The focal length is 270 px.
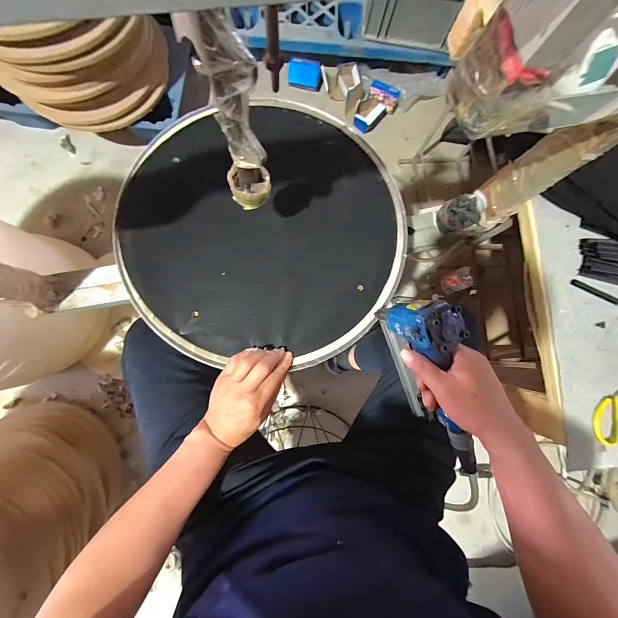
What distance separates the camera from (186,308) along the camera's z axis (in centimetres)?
42.0

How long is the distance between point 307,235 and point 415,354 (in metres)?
0.26

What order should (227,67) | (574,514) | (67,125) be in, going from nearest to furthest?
(227,67) < (574,514) < (67,125)

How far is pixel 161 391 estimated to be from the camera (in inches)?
17.18

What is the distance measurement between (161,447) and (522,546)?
477mm

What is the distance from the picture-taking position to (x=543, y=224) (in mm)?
551

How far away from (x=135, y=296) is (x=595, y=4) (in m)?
0.55

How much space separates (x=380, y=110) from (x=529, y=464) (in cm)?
132.0

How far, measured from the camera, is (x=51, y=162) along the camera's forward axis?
1.18 m

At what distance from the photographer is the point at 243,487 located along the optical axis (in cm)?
38.9

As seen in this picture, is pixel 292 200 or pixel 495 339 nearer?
pixel 292 200

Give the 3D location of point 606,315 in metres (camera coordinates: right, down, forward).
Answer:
(0.597, 0.014, 0.534)

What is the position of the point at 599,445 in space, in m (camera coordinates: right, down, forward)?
(0.549, 0.259, 0.503)

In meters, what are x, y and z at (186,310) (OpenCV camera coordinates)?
(-0.192, 0.002, 0.419)

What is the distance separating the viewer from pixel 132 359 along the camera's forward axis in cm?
44.9

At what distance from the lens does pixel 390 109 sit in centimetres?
114.5

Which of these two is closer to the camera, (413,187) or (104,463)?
(104,463)

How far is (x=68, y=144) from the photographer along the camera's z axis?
3.445ft

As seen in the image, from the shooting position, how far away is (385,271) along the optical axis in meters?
0.48

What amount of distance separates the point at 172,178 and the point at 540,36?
0.55m

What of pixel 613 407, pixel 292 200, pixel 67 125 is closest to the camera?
pixel 292 200

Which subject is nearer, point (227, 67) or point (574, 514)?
point (227, 67)

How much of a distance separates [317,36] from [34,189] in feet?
4.37
